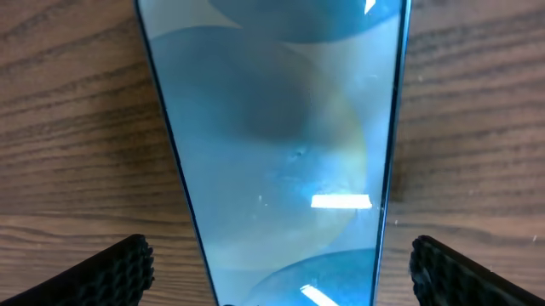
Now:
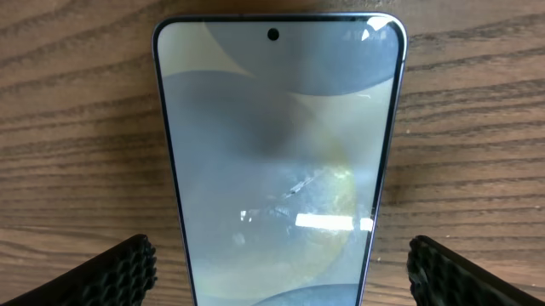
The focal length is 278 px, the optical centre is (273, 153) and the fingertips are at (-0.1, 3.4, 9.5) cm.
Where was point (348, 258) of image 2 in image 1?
[363, 225]
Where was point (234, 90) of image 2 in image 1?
[228, 47]
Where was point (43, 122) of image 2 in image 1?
[39, 103]
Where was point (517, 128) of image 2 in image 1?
out of view
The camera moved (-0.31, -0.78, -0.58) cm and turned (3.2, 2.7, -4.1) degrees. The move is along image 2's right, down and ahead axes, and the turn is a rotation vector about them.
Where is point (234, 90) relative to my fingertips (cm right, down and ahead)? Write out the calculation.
Same point in image 1: (228, 47)
Lens distortion: small
With the camera's turn undone = (228, 47) rotated by (-3.2, -2.7, 4.1) degrees = (223, 60)
Parallax in y = 60 - 90 = -30 px
Pixels from centre = 60 - 153 = -93 px
Depth = (focal length * move down - pixels from centre * move ahead) / parallax = (278 * (-0.78) - (-93) * (-0.58)) / (-30) = (-216.84 - 53.94) / (-30) = -270.78 / (-30) = 9.0 cm
Right of the camera = (x - centre x) * depth / focal length = (234 - 273) * 9.0 / 278 = -1.3 cm
Down from the camera = (y - centre y) * depth / focal length = (90 - 153) * 9.0 / 278 = -2.0 cm
From the fingertips = (right, down, depth) - fingertips = (-1.3, -2.0, 9.0) - (-0.1, 3.4, 9.5) = (-1.2, -5.4, -0.5) cm
Between the fingers? no
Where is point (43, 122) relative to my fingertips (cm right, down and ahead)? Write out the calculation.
Same point in image 1: (39, 103)
Lens distortion: small
With the camera's turn undone = (39, 103) rotated by (-3.2, -2.7, 4.1) degrees = (22, 100)
Parallax in y = 100 - 122 = -22 px
Pixels from centre = 100 - 153 = -53 px
Depth = (focal length * move down - pixels from centre * move ahead) / parallax = (278 * (-0.78) - (-53) * (-0.58)) / (-22) = (-216.84 - 30.74) / (-22) = -247.58 / (-22) = 11.3 cm
Right of the camera ~ -9.5 cm
Down from the camera ~ -1.3 cm
From the fingertips = (right, down, depth) - fingertips = (-9.5, -1.3, 11.3) - (-0.1, 3.4, 9.5) = (-9.4, -4.7, 1.8) cm
Between the fingers? no
